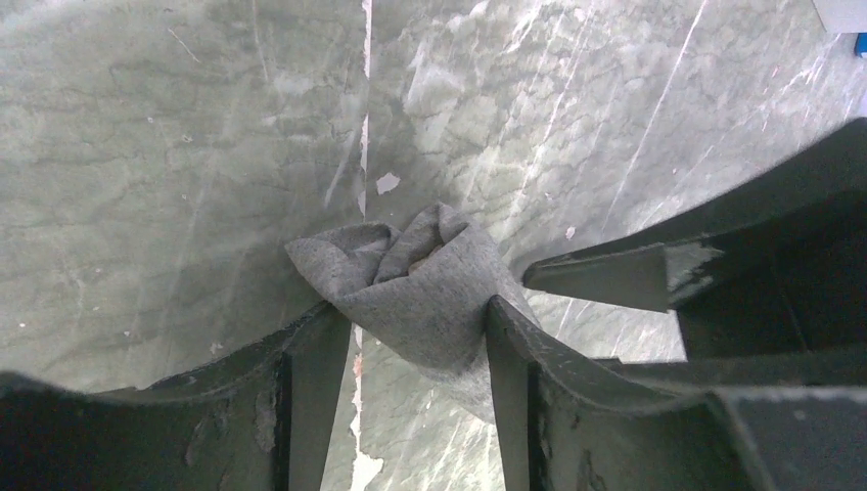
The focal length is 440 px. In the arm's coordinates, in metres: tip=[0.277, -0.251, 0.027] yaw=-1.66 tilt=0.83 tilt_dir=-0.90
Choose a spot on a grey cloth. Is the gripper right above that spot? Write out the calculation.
Grey cloth: pixel (410, 281)
Going straight down, the gripper lands at: (414, 300)
Error right in the image ≈ -0.011 m
Error up in the image ≈ 0.016 m
Image right, in the arm's axes = (cos(yaw), sin(yaw)) = (cos(-1.66), sin(-1.66)) = (-0.089, -0.996)
Image up, in the arm's axes = (-sin(yaw), cos(yaw)) = (0.996, -0.089)
Move = error right × image right + error up × image up = -0.011 × (-0.089, -0.996) + 0.016 × (0.996, -0.089) = (0.017, 0.010) m
New position = tip + move = (0.277, -0.251) + (0.017, 0.010) = (0.294, -0.241) m
Length of the move = √(0.017² + 0.010²) = 0.01972 m
Lined up (within 0.02 m)? 0.01972 < 0.02, so yes
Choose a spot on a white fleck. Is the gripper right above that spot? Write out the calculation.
White fleck: pixel (386, 183)
Going straight down, the gripper lands at: (414, 300)
Error right in the image ≈ 0.000 m
Error up in the image ≈ 0.037 m
Image right, in the arm's axes = (cos(yaw), sin(yaw)) = (cos(-1.66), sin(-1.66)) = (-0.089, -0.996)
Image up, in the arm's axes = (-sin(yaw), cos(yaw)) = (0.996, -0.089)
Move = error right × image right + error up × image up = 0.000 × (-0.089, -0.996) + 0.037 × (0.996, -0.089) = (0.037, -0.003) m
New position = tip + move = (0.277, -0.251) + (0.037, -0.003) = (0.314, -0.254) m
Length of the move = √(0.037² + (-0.003)²) = 0.037 m
Lined up (within 0.02 m)? 0.037 ≥ 0.02, so no
